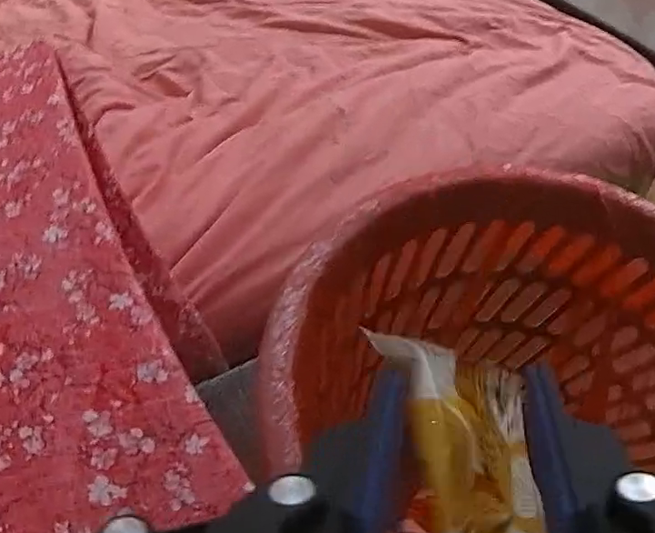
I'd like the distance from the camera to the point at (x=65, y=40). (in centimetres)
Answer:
88.5 cm
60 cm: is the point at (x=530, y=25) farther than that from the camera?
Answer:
yep
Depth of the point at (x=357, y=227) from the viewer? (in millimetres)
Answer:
265 mm
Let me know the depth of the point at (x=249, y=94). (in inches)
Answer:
31.2 in
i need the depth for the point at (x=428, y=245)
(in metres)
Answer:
0.312 m
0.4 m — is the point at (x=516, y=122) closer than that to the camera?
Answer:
nope
